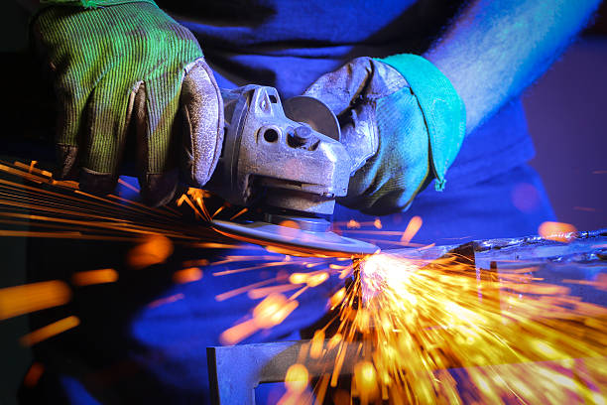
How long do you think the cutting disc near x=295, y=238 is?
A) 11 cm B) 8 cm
A)
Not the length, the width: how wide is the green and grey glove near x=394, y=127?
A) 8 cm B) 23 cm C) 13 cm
C)
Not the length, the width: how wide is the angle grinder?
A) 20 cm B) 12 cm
B)
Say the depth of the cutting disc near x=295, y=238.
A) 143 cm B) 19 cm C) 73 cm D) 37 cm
D)
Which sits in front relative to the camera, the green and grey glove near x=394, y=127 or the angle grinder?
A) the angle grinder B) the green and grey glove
A)
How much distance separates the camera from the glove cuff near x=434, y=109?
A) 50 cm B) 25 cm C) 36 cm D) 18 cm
A)
